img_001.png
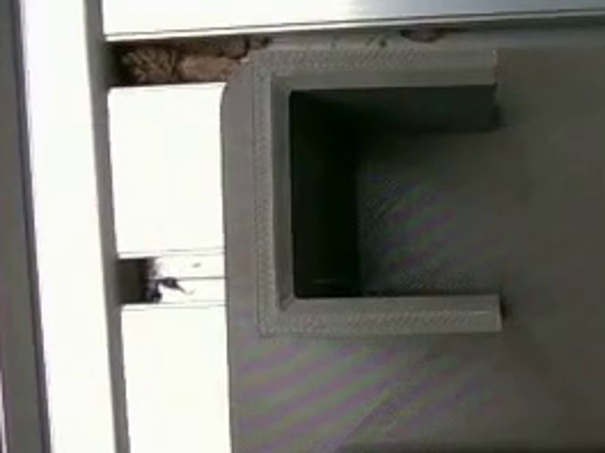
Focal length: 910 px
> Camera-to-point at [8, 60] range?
It's about 184 millimeters away.
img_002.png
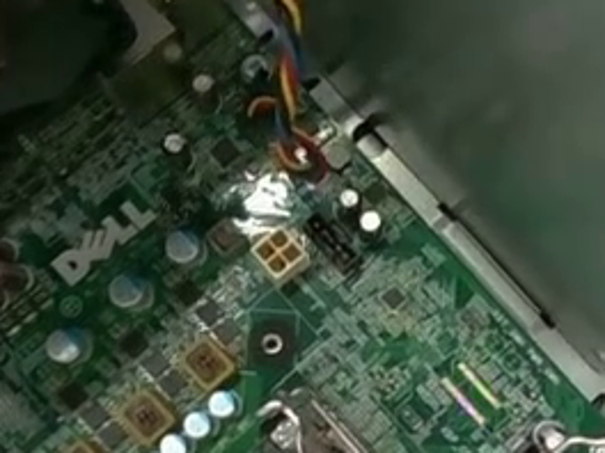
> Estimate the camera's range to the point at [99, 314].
Maybe 231 millimeters.
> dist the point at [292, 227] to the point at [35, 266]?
Somewhere around 63 millimeters.
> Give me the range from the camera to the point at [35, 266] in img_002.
Estimated at 234 millimeters.
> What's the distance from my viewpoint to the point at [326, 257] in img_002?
Depth: 230 millimeters.
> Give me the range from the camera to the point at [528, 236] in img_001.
The depth is 156 millimeters.
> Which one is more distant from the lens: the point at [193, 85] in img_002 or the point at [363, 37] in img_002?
The point at [193, 85] in img_002, it's more distant.
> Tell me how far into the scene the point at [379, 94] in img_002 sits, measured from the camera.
Around 226 millimeters.
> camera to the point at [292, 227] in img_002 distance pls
It's 234 millimeters away.
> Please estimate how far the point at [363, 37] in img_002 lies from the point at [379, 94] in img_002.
I'd say 20 millimeters.
